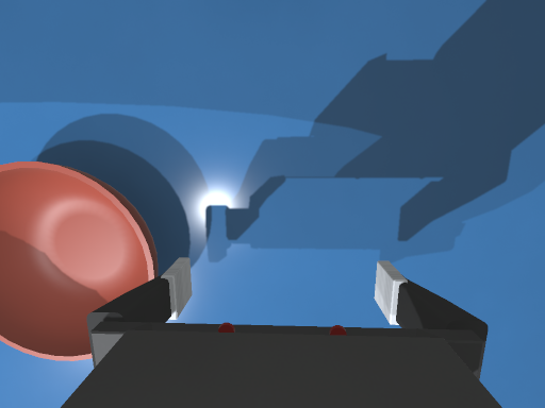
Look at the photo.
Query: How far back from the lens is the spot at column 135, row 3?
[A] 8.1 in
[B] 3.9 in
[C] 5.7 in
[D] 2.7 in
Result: [C] 5.7 in
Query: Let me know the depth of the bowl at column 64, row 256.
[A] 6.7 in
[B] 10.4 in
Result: [A] 6.7 in
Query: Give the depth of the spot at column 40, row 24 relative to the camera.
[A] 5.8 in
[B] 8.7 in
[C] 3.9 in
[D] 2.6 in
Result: [A] 5.8 in
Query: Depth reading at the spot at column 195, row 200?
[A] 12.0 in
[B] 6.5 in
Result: [B] 6.5 in
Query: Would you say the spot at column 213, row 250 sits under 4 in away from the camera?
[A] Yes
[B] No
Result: [B] No
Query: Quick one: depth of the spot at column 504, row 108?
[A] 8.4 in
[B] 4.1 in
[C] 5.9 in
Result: [C] 5.9 in
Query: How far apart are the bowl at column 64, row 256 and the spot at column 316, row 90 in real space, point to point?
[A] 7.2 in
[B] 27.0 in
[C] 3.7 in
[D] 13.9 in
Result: [A] 7.2 in
